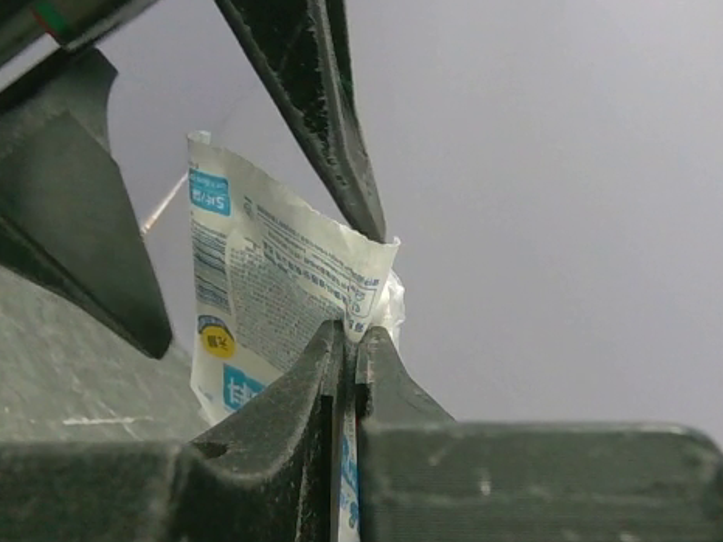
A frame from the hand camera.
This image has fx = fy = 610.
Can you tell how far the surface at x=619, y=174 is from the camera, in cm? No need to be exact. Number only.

61

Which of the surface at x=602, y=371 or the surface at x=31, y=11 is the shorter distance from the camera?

surface at x=31, y=11

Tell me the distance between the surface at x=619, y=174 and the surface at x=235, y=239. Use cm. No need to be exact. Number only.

54

